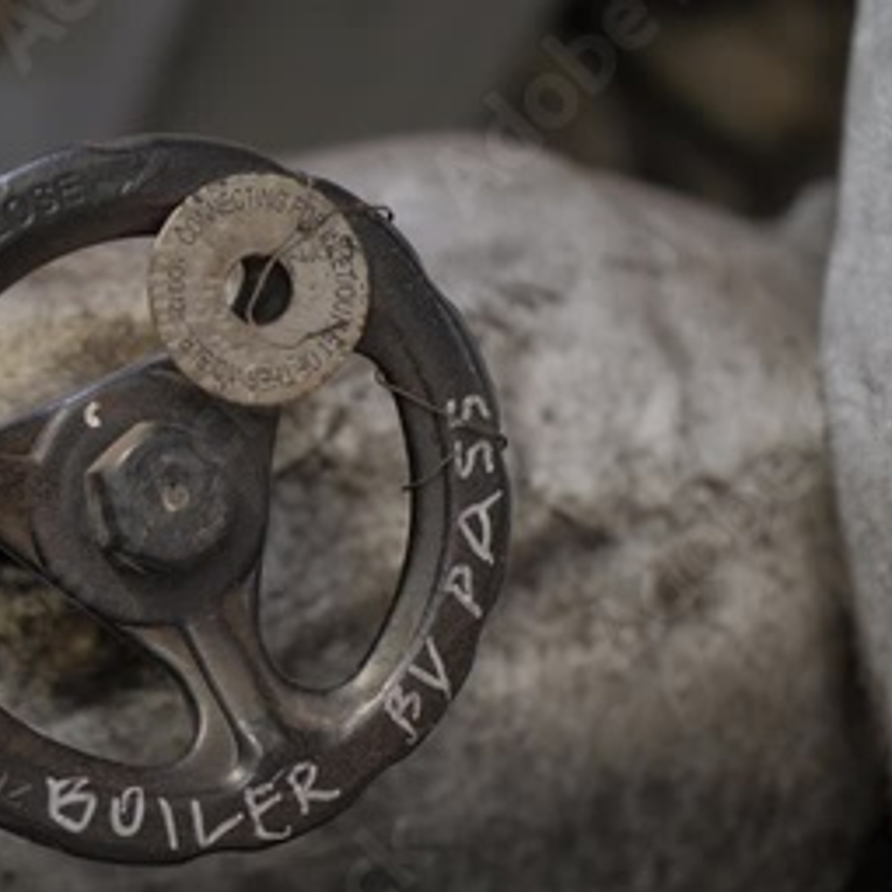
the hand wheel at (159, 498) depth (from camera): 74.9 centimetres.
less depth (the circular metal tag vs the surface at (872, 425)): The circular metal tag.
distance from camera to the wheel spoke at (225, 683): 76.4 centimetres.
